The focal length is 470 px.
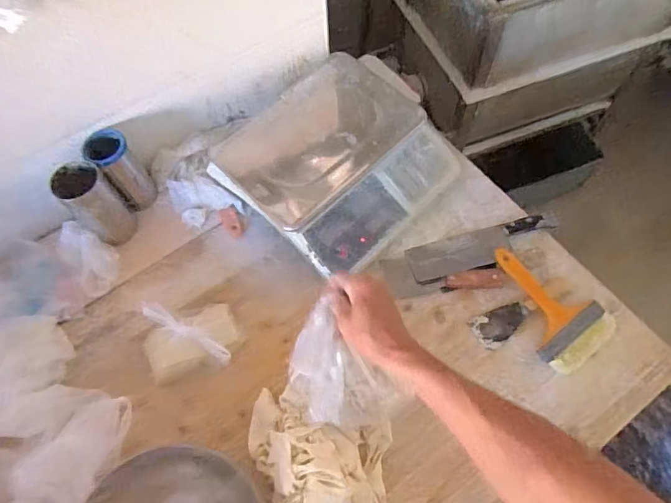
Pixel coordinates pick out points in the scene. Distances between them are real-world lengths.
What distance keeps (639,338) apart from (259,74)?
0.792 meters

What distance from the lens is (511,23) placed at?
3.478 feet

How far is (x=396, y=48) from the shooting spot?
1.416 m

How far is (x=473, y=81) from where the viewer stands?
115.9 centimetres

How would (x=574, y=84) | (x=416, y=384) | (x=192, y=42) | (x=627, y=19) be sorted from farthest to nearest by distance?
(x=574, y=84)
(x=627, y=19)
(x=192, y=42)
(x=416, y=384)

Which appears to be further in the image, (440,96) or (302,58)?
(440,96)

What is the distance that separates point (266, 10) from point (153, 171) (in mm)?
350

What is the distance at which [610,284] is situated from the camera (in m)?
1.671

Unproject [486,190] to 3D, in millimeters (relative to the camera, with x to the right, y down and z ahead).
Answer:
(276, -112, 869)

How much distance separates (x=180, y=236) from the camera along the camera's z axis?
0.840 meters

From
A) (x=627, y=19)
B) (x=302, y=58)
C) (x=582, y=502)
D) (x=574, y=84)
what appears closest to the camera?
(x=582, y=502)

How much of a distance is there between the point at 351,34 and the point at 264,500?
1.273 meters

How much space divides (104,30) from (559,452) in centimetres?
80.7

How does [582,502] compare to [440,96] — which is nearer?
[582,502]

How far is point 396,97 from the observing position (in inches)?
32.47

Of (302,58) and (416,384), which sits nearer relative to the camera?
(416,384)

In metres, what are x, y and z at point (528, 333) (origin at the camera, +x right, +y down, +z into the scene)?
(0.296, 0.125, 0.727)

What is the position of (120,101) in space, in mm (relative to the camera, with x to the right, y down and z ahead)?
(-357, -249, 789)

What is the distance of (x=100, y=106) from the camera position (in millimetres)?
771

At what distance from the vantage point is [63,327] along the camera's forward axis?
2.496 feet

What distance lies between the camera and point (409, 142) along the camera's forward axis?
0.800m

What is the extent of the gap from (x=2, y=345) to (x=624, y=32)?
5.220 ft

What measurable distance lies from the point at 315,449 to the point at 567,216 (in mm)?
1408
